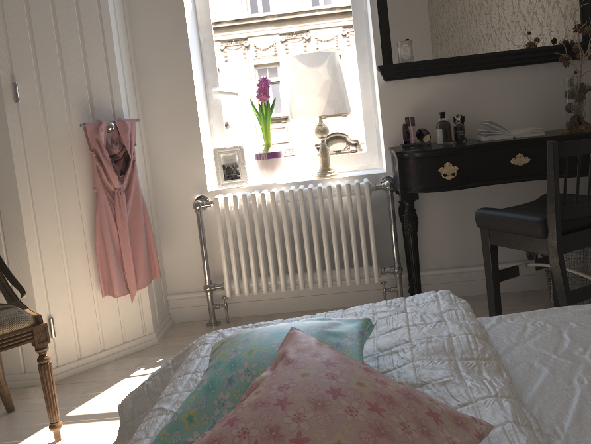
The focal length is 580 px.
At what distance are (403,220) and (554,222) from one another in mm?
1047

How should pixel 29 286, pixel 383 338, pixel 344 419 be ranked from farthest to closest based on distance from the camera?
pixel 29 286, pixel 383 338, pixel 344 419

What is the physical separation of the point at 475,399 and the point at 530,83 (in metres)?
2.32

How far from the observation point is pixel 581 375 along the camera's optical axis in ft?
3.75

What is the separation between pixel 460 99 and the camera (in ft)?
9.61

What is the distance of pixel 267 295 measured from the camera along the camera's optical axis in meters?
3.18

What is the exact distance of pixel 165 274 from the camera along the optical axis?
3.21m

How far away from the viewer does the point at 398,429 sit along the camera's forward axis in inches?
30.4

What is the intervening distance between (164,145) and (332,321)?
212cm

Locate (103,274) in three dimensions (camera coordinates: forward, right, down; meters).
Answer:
(2.73, -0.88, 0.24)

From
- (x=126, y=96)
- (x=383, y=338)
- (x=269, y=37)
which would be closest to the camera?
(x=383, y=338)

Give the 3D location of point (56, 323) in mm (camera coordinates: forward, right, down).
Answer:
(2660, -1055, 442)

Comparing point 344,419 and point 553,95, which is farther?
point 553,95

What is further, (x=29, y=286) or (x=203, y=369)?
(x=29, y=286)

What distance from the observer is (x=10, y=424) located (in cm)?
232

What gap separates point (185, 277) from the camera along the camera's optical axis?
10.5 feet

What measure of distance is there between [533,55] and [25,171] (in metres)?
2.44

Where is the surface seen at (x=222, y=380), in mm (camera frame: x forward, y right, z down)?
(1020, -123, 265)

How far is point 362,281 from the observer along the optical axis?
10.3ft

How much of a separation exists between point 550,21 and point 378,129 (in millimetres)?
1033

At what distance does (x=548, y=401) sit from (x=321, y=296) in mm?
2116

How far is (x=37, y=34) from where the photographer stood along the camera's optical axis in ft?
8.19

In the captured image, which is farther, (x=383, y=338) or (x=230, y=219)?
(x=230, y=219)
